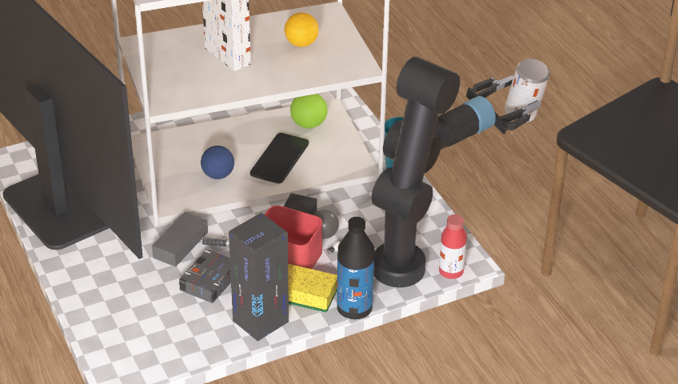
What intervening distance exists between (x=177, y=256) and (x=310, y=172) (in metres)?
0.356

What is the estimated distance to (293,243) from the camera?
2.727m

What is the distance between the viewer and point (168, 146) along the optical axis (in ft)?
9.982

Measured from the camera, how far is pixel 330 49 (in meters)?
2.893

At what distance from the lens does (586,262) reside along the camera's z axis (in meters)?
4.018

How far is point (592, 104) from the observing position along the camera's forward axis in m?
4.573

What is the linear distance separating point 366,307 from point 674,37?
1490 mm

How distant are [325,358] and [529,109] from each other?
108.8cm

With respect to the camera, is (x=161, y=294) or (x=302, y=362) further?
(x=302, y=362)

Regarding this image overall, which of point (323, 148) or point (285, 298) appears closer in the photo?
point (285, 298)

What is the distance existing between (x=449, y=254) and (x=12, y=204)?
2.827 feet

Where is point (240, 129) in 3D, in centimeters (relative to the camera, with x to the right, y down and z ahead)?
(-20.5, -13.0, 309.1)

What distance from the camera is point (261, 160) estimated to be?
299.8 cm

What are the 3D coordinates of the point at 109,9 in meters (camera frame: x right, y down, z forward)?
(-0.762, -0.607, 4.954)

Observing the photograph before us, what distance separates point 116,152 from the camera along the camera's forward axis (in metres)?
2.561

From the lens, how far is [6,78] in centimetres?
289.0

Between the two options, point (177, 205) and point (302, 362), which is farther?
point (302, 362)
